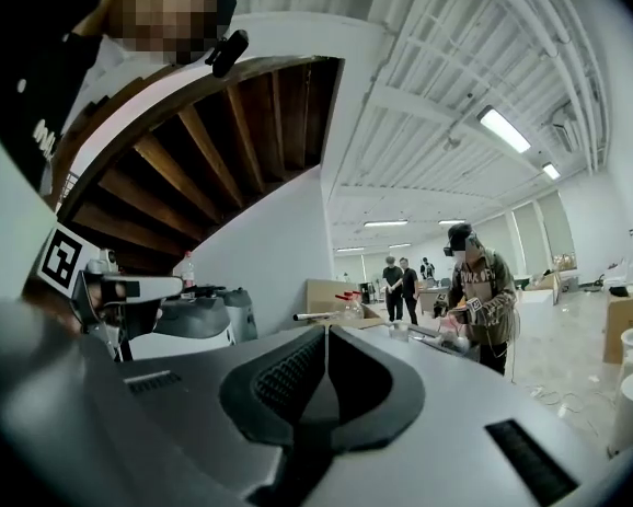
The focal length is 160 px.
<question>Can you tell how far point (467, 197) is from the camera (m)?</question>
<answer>2.84 m</answer>
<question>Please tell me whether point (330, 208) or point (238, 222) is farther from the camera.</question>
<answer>Point (330, 208)</answer>
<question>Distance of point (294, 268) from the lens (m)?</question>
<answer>1.71 m</answer>
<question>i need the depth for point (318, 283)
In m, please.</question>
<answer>1.69 m</answer>
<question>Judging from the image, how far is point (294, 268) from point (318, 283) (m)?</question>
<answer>0.29 m</answer>
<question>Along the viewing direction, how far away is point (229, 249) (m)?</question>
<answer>1.61 m</answer>
